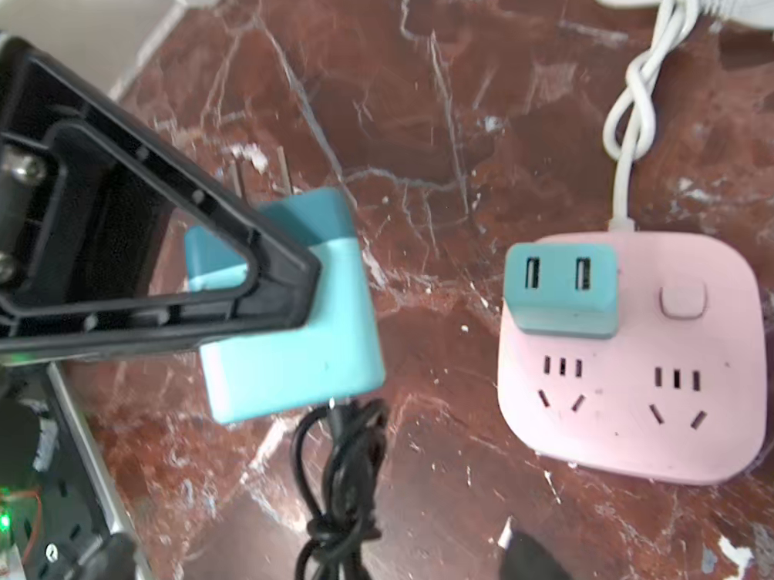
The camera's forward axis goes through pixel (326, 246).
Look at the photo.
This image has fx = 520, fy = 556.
<question>Quick one: the pink power strip relative to the gripper fingertips, in cm, axes x right, y down, z forward?</question>
<answer>(14.0, 0.5, 12.1)</answer>
<question>With the camera at the origin and axes x right, y down, z forward, what are the coordinates of the teal plug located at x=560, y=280 in cm?</question>
<answer>(9.8, 0.8, 20.6)</answer>
<question>If the gripper's fingertips are the origin and the axes are the camera's (x right, y down, z forward), what are the pale blue charger's coordinates in cm?</question>
<answer>(-0.9, -2.7, 2.1)</answer>
